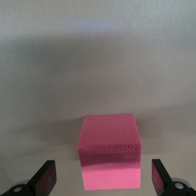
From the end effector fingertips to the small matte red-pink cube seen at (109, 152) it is 2.0 cm.
